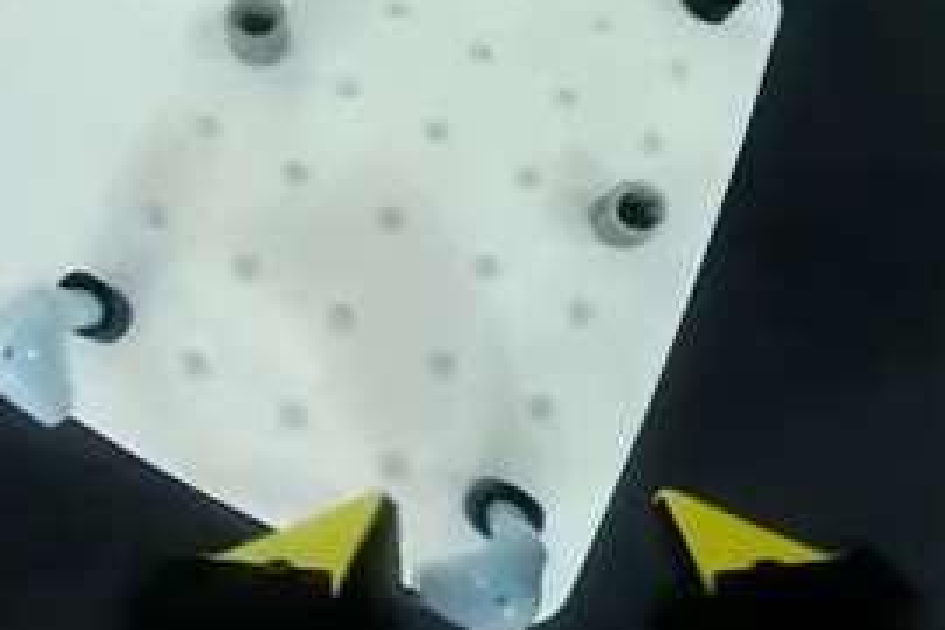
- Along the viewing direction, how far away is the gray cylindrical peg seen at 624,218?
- 14.7 cm.
